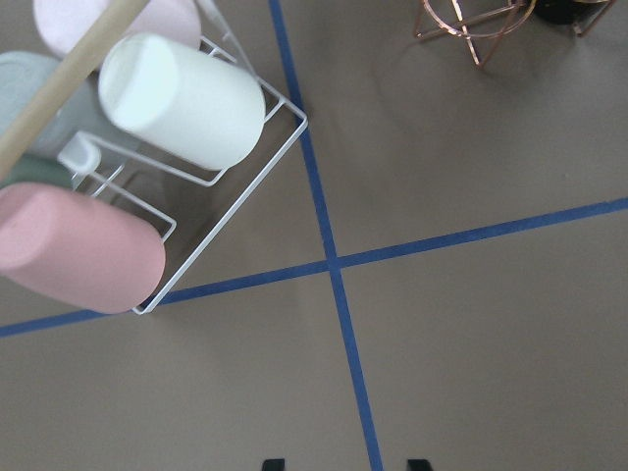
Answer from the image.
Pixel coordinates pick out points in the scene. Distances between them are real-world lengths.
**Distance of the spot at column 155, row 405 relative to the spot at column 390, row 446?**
Roughly 207 mm.

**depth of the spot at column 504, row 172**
Roughly 389 mm.

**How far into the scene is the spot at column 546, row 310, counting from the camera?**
Roughly 379 mm.

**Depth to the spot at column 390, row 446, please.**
Roughly 384 mm.

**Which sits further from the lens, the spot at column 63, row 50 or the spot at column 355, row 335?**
The spot at column 355, row 335.

